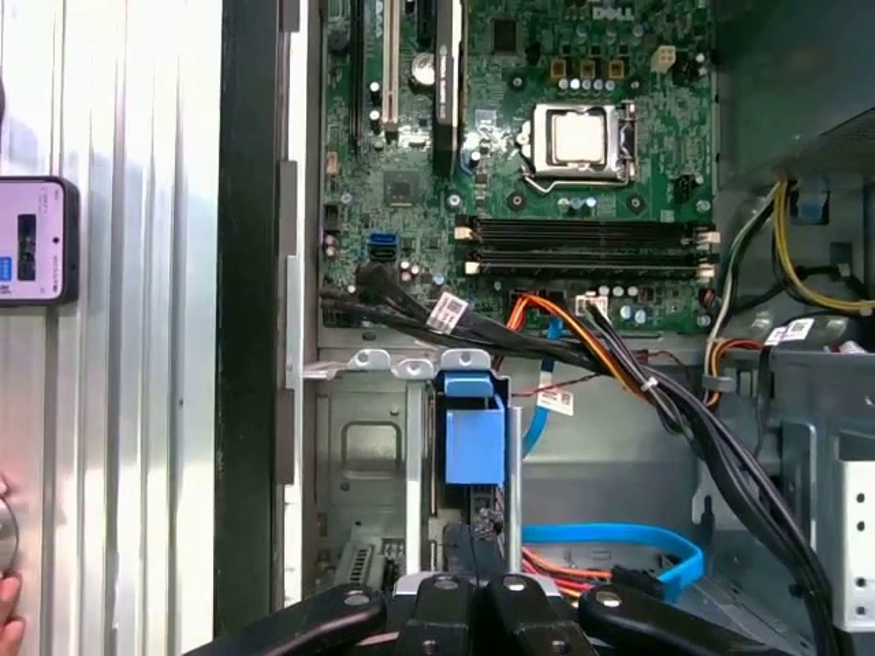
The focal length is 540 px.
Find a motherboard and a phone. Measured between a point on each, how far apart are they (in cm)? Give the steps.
Motherboard: at (521, 144), depth ≈ 33.4 cm
Phone: at (37, 205), depth ≈ 32.9 cm
Gap in the image plane ≈ 30.0 cm
Depth gap = 33.4 - 32.9 = 0.5 cm
Total distance = √(gap in the image plane² + depth gap²) = √(30.0² + 0.5²) = 30.0 cm
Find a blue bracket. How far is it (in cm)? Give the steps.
Pixel: (475, 431)
Edges: (475, 372), (475, 484)
Span in pixels = 484 - 372 = 112 px
Physical span ≈ 4.0 cm
Depth = focal length × physical span / span in pixels = 540 × 4.0 / 112 = 19.3 cm
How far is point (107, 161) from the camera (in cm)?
34.3
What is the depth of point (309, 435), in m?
0.325
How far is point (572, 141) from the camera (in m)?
0.332
